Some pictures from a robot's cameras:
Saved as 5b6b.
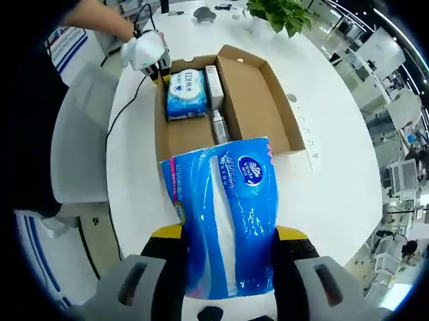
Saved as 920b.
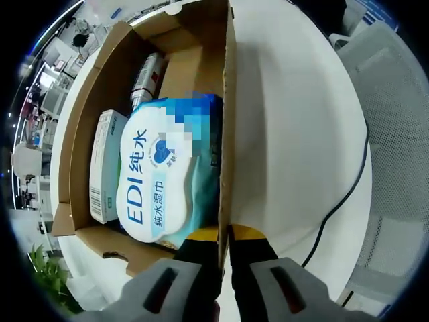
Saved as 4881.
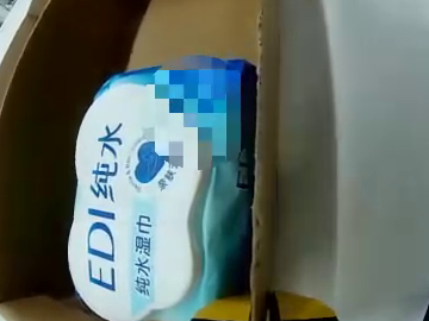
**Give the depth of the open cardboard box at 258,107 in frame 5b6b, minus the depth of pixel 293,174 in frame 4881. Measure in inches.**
6.3 inches.

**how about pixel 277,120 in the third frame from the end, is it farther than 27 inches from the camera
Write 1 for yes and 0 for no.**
0

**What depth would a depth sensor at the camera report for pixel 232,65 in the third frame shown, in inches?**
4.2 inches.

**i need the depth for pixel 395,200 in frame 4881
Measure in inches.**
4.5 inches.

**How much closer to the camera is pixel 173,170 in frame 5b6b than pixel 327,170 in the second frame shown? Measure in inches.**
1.1 inches.

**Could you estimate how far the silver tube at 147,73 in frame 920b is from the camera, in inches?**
5.8 inches.

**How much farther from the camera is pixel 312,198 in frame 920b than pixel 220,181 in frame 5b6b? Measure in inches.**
1.3 inches.

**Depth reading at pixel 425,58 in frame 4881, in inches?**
4.7 inches.

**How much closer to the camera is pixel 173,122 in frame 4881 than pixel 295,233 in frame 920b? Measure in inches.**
1.1 inches.

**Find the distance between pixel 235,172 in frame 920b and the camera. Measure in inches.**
5.6 inches.

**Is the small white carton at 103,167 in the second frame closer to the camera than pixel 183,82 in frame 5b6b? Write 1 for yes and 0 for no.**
1

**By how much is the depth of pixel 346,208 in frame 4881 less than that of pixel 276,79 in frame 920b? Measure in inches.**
1.0 inches.

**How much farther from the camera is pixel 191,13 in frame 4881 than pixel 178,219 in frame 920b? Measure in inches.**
4.1 inches.

